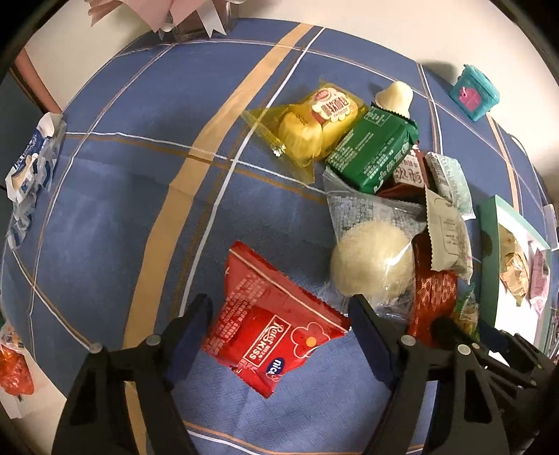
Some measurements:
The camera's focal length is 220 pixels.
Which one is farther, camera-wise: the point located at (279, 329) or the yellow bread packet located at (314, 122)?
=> Measured from the camera, the farther of the point located at (279, 329) and the yellow bread packet located at (314, 122) is the yellow bread packet.
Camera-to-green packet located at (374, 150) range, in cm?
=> The camera is separated from the green packet located at (374, 150) by 13.4 centimetres.
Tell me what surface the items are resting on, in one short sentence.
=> They are resting on a dark blue fabric with tan and white stripes.
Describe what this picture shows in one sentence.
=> A black gripper reaches toward a shiny red packet on a striped dark blue cloth, with a cluster of assorted wrapped snacks nearby.
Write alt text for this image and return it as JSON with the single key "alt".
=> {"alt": "Robot gripper at a red packet on a blue striped cloth, beside a pile of colourful wrapped snacks"}
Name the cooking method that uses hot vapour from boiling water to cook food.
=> Steaming
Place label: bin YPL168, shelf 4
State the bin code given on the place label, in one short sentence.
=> The bin code is YPL168.
